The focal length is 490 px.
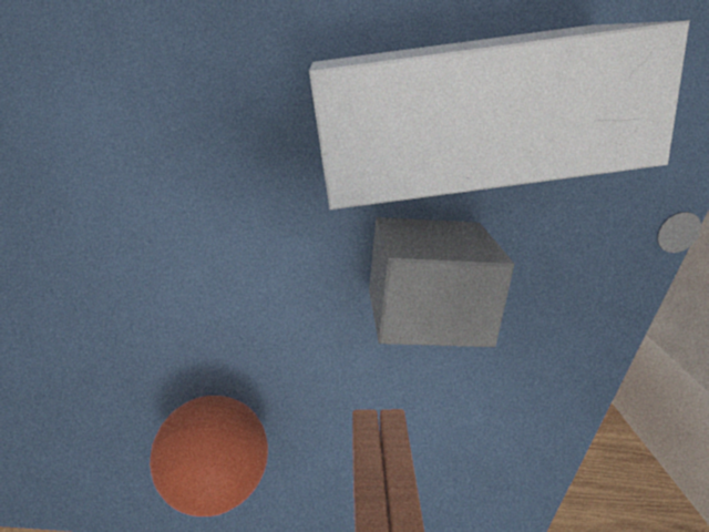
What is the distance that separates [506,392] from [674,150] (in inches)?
6.88

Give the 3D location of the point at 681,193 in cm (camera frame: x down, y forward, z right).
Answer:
(-4.1, 27.6, 18.3)

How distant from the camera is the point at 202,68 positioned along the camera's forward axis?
0.772 feet

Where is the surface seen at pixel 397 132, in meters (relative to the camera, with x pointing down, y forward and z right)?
(-0.049, 0.183, 0.016)

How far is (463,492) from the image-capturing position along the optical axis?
0.37 meters

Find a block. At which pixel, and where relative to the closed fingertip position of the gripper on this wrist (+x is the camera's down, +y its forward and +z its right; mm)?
(438, 283), offset (-41, 77, 31)

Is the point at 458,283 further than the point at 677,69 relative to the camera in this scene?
Yes

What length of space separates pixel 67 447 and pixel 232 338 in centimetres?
14.1

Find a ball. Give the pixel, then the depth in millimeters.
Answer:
(208, 456), 262 millimeters

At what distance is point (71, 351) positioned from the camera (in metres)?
0.30

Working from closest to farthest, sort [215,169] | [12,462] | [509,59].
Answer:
[509,59]
[215,169]
[12,462]

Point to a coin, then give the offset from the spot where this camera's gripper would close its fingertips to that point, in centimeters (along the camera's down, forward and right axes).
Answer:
(678, 232), offset (-6.8, 13.6, 17.9)

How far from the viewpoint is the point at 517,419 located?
1.113 feet

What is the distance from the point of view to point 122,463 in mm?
335

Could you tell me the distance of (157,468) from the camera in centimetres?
26.7

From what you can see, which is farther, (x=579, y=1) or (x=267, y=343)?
(x=267, y=343)

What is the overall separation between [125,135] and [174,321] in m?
0.11

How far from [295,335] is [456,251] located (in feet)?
0.39

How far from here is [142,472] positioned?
340 mm

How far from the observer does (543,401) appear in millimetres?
334
